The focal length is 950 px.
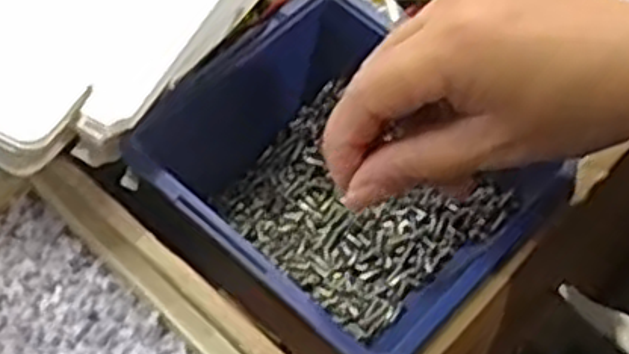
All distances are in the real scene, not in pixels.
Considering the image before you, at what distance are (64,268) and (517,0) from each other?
0.693ft

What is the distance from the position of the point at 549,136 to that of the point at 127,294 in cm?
18.1

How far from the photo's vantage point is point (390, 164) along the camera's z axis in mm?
320

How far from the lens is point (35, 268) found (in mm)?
386

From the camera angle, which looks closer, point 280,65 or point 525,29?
point 525,29

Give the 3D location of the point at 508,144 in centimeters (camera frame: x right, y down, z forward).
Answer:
(6.3, -1.0, 30.6)

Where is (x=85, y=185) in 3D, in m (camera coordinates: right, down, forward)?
(-0.087, 0.003, 0.373)

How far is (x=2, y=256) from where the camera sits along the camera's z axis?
0.404 m

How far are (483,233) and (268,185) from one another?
9.6 cm

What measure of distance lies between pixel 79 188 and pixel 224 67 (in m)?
0.076

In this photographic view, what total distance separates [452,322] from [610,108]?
3.71 inches

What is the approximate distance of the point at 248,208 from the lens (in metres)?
0.414

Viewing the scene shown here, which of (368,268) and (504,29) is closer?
(504,29)

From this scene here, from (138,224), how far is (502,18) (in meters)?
0.159

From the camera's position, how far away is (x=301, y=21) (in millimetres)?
414

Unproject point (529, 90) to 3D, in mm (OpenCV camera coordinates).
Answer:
(67, -27, 293)

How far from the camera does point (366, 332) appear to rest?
375 mm

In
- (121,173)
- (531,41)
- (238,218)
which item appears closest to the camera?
(531,41)

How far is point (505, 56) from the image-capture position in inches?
11.35

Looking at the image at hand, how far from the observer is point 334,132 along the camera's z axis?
32.2cm

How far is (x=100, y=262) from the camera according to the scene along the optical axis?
1.304ft

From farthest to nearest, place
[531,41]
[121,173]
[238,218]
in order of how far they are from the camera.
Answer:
[238,218]
[121,173]
[531,41]

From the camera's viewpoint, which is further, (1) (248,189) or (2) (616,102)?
(1) (248,189)
